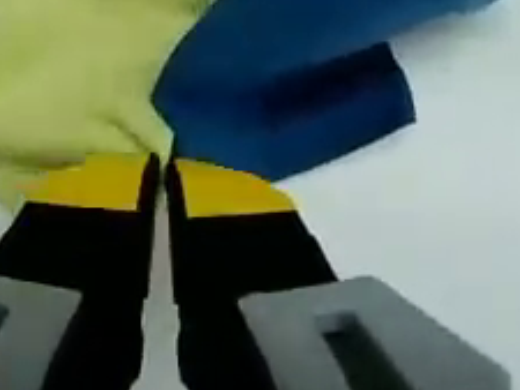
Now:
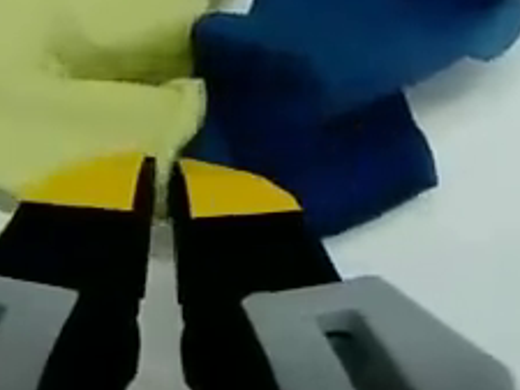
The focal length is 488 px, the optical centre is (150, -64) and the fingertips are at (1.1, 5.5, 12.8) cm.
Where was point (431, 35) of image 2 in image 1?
out of view
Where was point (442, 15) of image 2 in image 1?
out of view
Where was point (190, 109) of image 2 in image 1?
[184, 13]
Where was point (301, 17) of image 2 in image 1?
out of view
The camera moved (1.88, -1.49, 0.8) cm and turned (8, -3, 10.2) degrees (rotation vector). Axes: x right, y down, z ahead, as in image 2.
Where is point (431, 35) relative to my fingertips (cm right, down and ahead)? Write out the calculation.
In image 1: out of view, so can't triangulate
Depth by eye ≈ 13.5 cm
Right of the camera ≈ 8.9 cm
Down from the camera ≈ 3.2 cm
Offset = (right, down, depth) - fingertips = (8.9, 3.2, 13.5) - (1.1, 5.5, 12.8) = (7.8, -2.3, 0.7) cm
Between the fingers? no
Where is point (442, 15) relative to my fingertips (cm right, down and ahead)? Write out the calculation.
In image 1: out of view, so can't triangulate
Depth by eye ≈ 13.9 cm
Right of the camera ≈ 9.6 cm
Down from the camera ≈ 2.6 cm
Offset = (right, down, depth) - fingertips = (9.6, 2.6, 13.9) - (1.1, 5.5, 12.8) = (8.5, -2.9, 1.1) cm
Between the fingers? no
